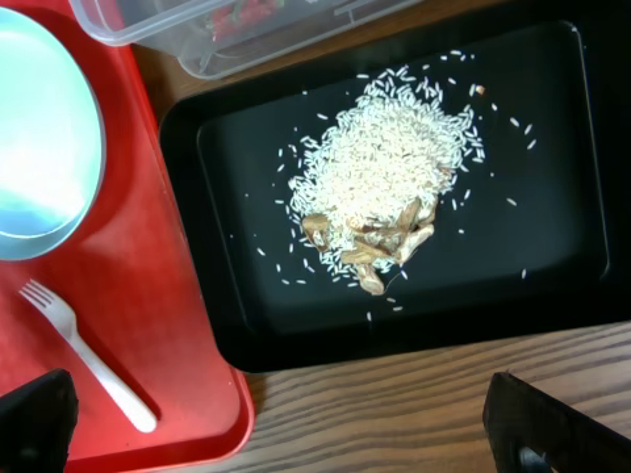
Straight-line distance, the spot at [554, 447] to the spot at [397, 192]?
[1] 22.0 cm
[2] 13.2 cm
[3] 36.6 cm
1

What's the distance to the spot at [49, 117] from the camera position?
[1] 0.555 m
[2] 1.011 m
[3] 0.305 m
3

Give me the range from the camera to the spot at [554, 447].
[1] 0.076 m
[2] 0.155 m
1

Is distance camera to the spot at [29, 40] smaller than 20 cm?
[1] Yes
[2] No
2

